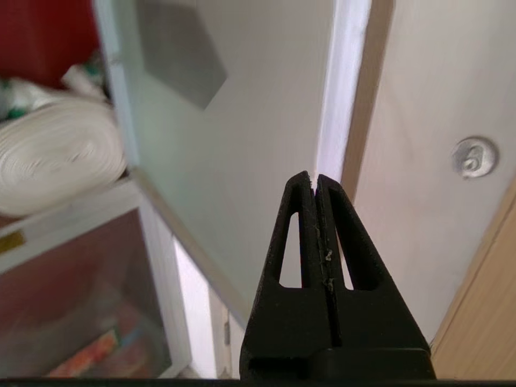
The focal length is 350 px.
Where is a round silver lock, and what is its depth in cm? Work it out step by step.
Position in the image: (474, 153)
Endpoints: (472, 137), (477, 177)
Span in pixels = sqrt((477 - 472)^2 + (177 - 137)^2) = 40 px
Actual span: about 4.9 cm
Depth = focal length * actual span / span in pixels = 350 * 4.9 / 40 = 42.9 cm
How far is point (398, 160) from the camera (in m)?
0.488
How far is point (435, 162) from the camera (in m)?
0.454
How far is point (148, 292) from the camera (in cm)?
96.5
